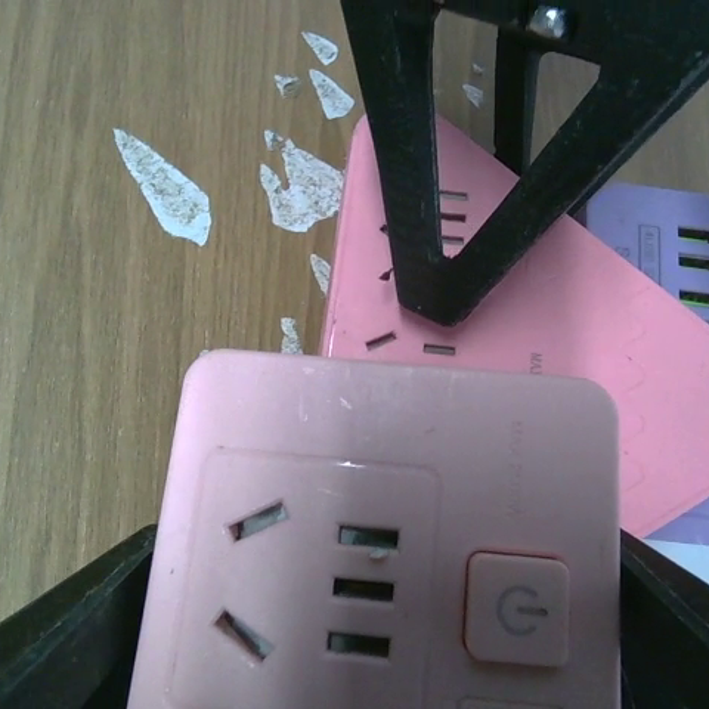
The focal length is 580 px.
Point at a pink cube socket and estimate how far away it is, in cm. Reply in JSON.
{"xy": [389, 562], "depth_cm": 7.2}
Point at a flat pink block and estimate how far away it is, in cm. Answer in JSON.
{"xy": [566, 355], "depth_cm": 14.1}
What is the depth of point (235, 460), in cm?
7.5
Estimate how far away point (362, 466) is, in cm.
7.5
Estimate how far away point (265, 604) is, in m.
0.071
